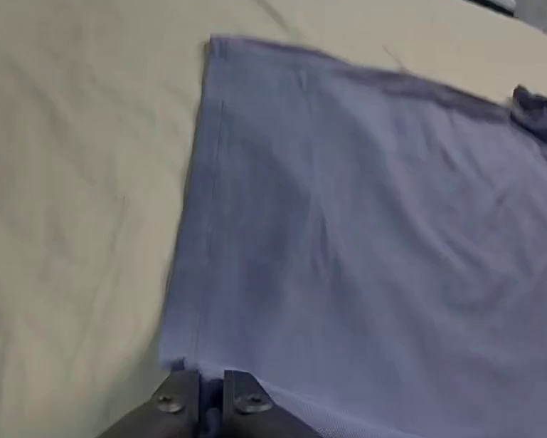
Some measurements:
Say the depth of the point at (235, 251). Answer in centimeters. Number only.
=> 25
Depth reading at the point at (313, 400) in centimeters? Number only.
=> 20
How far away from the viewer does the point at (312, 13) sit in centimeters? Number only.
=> 54
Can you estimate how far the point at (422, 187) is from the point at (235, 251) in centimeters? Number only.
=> 18
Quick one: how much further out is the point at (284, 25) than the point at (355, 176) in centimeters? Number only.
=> 16
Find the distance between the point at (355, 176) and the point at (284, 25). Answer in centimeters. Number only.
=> 27
